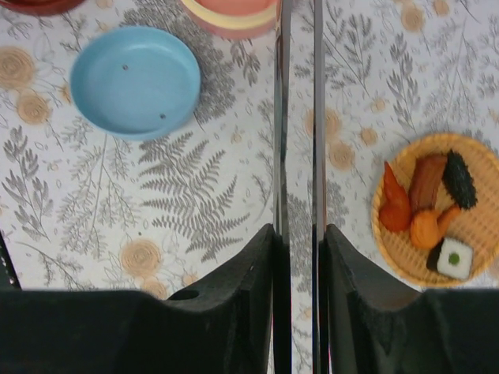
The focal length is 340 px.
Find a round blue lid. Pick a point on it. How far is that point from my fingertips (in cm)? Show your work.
Where the fingertips would meet: pixel (299, 230), depth ~ 14.9 cm
Round blue lid: pixel (135, 80), depth ~ 32.9 cm
Ahead = object depth - fingertip depth = 32.9 - 14.9 = 18.0 cm
Right of the fingertips ~ -16.0 cm
Down from the fingertips ~ -12.3 cm
Distance = sqrt(ahead**2 + right**2 + down**2) = sqrt(18.0**2 + (-16.0)**2 + (-12.3)**2) = 27.0 cm
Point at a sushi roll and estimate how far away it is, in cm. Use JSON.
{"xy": [453, 258], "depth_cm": 38.1}
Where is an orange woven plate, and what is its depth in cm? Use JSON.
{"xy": [491, 208], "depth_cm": 40.7}
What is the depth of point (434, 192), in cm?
38.4
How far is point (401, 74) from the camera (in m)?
0.389
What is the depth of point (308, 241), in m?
0.384
